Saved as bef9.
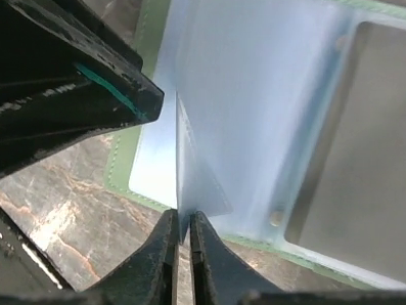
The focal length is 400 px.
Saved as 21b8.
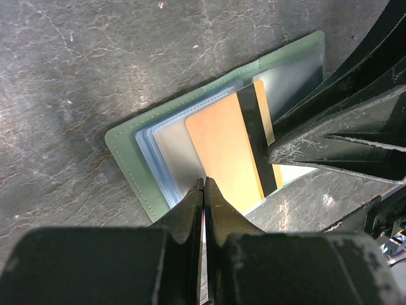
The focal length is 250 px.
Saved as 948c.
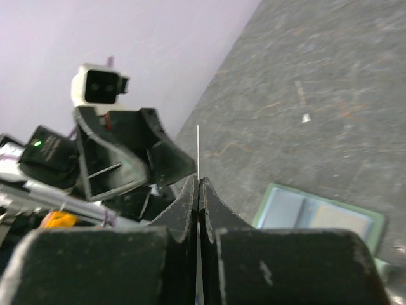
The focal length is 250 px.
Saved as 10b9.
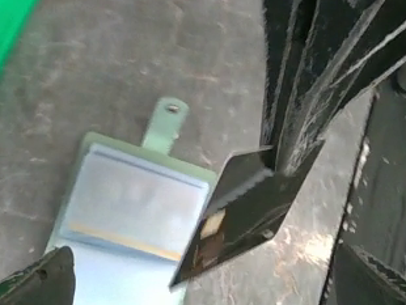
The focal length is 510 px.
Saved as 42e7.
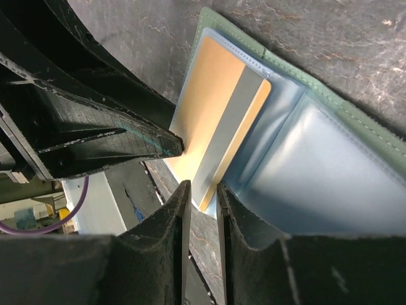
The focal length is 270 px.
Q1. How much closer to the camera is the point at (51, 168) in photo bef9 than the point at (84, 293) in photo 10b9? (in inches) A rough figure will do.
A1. 6

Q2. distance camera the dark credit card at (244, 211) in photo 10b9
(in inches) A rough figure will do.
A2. 7

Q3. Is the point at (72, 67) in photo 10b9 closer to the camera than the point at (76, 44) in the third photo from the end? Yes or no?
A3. Yes

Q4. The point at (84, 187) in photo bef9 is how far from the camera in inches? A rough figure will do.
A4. 8

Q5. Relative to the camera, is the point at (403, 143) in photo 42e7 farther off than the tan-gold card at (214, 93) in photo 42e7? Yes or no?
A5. No

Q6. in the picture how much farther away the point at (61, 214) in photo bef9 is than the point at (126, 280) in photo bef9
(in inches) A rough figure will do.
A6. 5

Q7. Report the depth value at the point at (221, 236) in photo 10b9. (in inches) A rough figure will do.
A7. 7

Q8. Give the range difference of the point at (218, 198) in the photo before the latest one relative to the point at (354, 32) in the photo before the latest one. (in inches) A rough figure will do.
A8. 1

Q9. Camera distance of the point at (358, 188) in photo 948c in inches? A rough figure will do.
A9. 11

